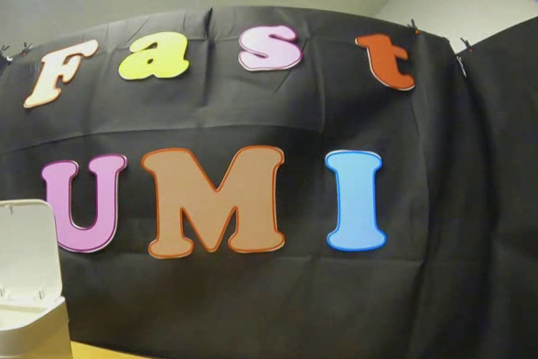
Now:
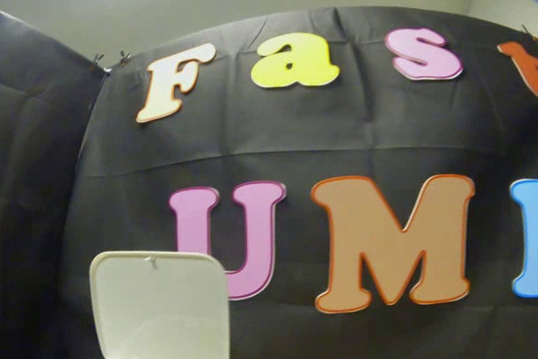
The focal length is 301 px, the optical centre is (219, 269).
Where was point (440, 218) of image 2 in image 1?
[250, 181]
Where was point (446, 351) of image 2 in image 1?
[264, 289]
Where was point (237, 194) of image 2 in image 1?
[91, 165]
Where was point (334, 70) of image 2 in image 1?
[185, 64]
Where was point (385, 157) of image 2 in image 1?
[209, 133]
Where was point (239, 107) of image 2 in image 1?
[103, 95]
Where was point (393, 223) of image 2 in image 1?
[208, 184]
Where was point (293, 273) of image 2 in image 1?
[133, 227]
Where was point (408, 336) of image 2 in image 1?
[233, 281]
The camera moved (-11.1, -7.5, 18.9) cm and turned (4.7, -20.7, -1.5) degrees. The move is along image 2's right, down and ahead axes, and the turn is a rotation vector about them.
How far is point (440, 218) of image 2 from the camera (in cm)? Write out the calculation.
In image 1: (250, 181)
Lens distortion: too large to triangulate
Depth by eye ≈ 50.3 cm
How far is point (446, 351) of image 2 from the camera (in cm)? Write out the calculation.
In image 1: (264, 289)
Lens distortion: too large to triangulate
Depth by eye ≈ 49.9 cm
